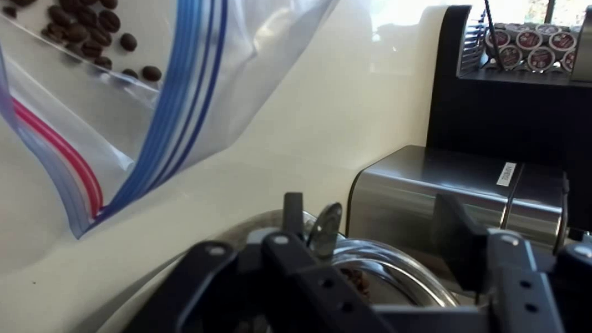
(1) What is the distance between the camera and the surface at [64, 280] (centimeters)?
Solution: Looks like 20.2cm.
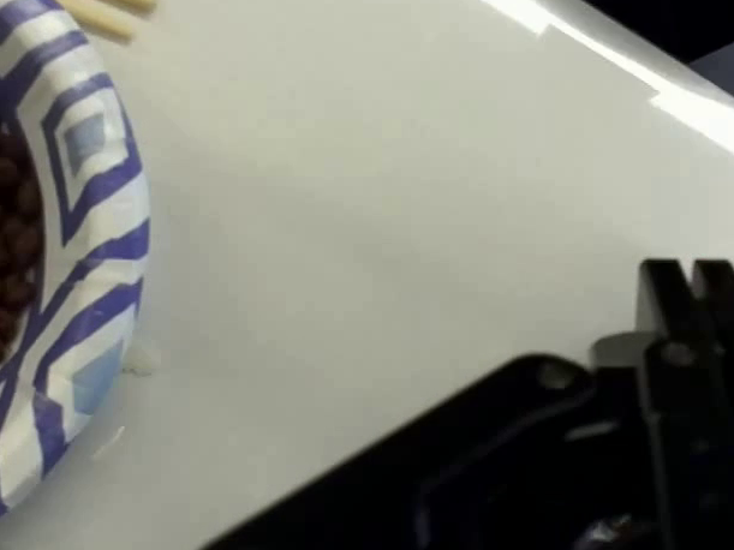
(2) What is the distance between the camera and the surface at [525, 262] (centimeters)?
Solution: Looks like 26.4cm.
